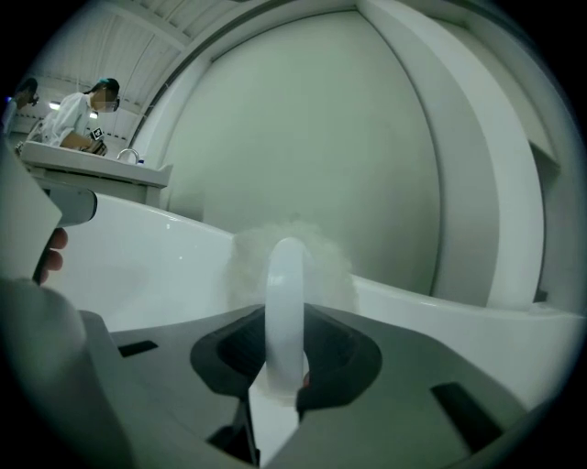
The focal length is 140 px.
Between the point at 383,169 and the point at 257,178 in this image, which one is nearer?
the point at 383,169

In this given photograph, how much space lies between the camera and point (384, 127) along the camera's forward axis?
0.292m

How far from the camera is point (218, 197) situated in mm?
459

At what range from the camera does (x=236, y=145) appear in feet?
1.462

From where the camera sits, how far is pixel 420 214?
27.2 cm

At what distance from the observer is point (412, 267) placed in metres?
0.278

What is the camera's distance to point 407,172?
27.9 cm

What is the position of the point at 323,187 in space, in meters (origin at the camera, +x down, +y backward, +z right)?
(-0.126, -0.350, 0.082)

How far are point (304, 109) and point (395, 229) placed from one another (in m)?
0.465

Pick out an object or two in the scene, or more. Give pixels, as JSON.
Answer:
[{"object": "pale counter", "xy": [92, 174]}, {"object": "fluffy white duster", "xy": [325, 267]}]

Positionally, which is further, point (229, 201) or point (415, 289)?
point (229, 201)

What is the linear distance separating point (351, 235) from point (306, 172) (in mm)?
209

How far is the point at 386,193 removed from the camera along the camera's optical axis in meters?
0.300

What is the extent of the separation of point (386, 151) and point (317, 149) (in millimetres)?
190

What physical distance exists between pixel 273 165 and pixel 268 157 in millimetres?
40

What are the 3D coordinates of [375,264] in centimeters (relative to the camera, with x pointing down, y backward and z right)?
(7.3, -30.9, 20.6)

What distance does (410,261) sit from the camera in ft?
0.920
